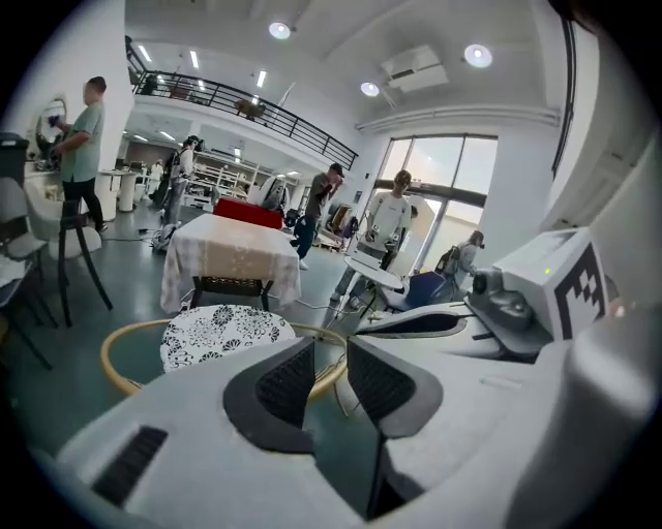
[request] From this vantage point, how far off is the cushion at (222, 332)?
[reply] approximately 17.1 in
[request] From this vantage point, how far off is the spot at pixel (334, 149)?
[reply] approximately 186.6 in
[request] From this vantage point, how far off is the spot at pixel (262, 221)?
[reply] approximately 63.8 in
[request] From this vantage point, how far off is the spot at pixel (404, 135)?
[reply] approximately 158.5 in
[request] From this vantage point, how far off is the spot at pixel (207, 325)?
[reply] approximately 16.4 in
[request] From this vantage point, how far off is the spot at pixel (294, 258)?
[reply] approximately 31.7 in
